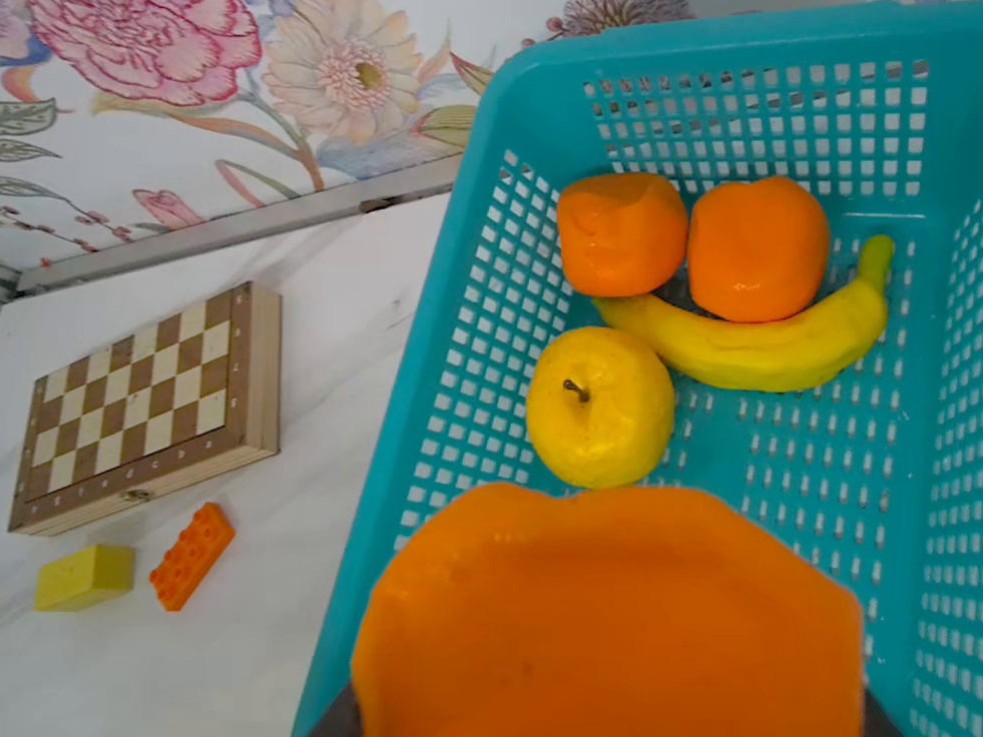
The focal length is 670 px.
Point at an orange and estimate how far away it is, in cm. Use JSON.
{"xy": [759, 225], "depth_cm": 32.1}
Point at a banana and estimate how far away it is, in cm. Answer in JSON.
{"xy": [772, 358], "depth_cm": 32.3}
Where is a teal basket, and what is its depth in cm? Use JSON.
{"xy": [912, 108], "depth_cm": 30.1}
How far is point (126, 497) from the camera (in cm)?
48.6
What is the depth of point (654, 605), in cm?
8.0
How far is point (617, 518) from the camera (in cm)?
8.8
